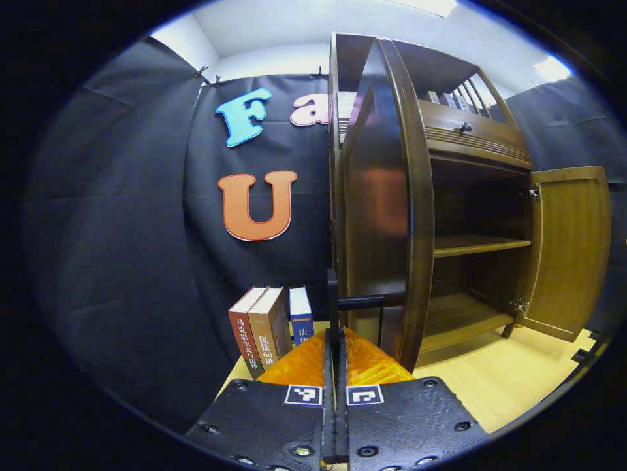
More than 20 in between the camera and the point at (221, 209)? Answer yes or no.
yes

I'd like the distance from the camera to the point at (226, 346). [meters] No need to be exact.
0.82 m

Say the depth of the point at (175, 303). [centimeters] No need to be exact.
62 cm

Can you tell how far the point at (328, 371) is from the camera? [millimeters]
84 mm

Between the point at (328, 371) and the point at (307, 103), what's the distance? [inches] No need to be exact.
40 in

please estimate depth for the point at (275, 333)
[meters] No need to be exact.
0.39 m

